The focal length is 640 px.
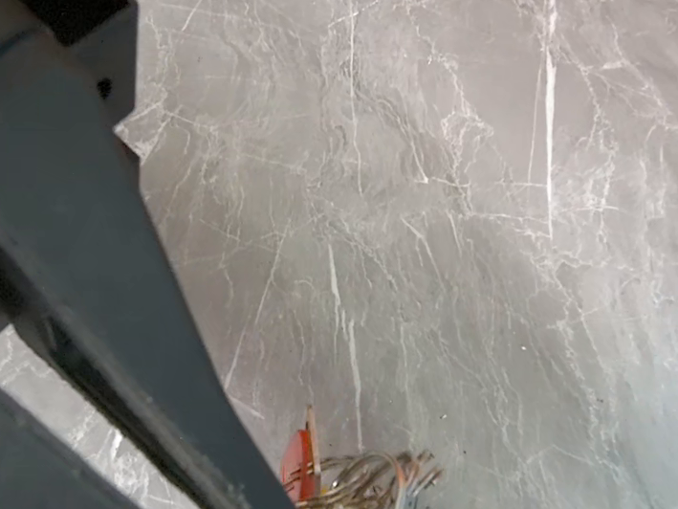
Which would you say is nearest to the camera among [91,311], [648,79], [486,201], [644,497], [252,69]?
[91,311]

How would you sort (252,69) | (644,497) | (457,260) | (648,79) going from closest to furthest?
1. (644,497)
2. (457,260)
3. (252,69)
4. (648,79)

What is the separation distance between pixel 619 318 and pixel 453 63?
17.4cm

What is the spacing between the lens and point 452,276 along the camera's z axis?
32.0 cm

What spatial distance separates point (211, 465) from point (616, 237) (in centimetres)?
30.8

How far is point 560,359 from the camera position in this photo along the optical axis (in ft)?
0.985

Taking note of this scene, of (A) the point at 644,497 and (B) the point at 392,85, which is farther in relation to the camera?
(B) the point at 392,85

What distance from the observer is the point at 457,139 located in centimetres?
37.0

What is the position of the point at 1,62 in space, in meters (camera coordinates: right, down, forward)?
(-0.039, -0.020, 0.076)

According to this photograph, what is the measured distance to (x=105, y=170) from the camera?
0.080 m

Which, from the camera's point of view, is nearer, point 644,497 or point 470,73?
point 644,497

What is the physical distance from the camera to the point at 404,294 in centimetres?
31.1

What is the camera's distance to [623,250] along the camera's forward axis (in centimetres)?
33.9

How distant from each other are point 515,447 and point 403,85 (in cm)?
20.7

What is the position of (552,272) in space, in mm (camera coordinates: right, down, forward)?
(106, 10, 326)

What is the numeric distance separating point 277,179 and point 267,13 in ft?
0.397

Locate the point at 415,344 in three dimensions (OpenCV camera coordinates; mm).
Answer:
(35, 40, 297)

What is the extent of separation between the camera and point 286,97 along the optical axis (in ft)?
1.230

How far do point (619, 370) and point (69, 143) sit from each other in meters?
0.282

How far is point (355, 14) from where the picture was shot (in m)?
0.418

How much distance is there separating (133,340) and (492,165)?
308 mm

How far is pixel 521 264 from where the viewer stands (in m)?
0.327

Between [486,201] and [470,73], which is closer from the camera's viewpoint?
[486,201]
